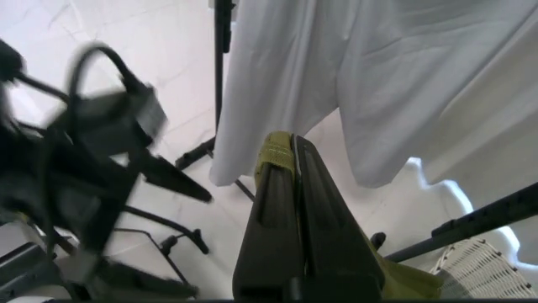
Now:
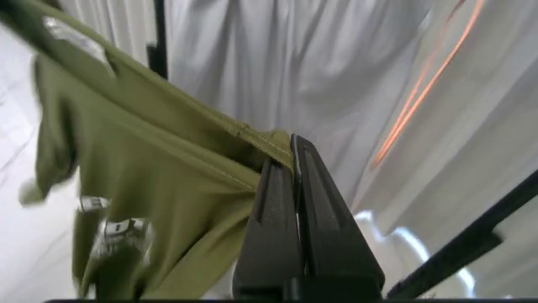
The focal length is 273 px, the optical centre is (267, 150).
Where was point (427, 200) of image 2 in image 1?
[492, 153]
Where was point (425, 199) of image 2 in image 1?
[490, 151]
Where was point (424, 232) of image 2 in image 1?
[477, 186]
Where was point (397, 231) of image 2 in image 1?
[444, 182]
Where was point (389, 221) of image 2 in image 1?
[440, 169]
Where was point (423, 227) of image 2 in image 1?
[477, 181]
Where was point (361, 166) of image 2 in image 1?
[438, 93]
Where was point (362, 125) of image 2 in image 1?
[454, 43]
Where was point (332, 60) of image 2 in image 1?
out of view
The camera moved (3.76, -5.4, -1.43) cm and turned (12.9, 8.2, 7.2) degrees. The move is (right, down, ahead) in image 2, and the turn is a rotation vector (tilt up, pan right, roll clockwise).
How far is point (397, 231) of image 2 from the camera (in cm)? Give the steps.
In image 1: (444, 182)
Lens distortion: small
Without the rotation = (444, 182) rotated by (-12.9, -8.2, -7.2) degrees = (405, 222)
Disparity in y = 222 - 231 = -9 px, too small to triangulate
Estimated depth ≈ 124.9 cm
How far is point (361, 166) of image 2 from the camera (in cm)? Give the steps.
In image 1: (438, 93)
Lens distortion: small
Without the rotation = (438, 93) rotated by (-12.9, -8.2, -7.2) degrees = (380, 140)
Disparity in y = 140 - 166 = -26 px
Pixels from centre = 140 - 150 = -10 px
Depth = (focal length · move down - pixels from centre · move ahead) / disparity = (273 · (-5.4) - (-10) · (-1.43)) / (-26) = (-1474.2 - 14.3) / (-26) = -1488.5 / (-26) = 57.2 cm
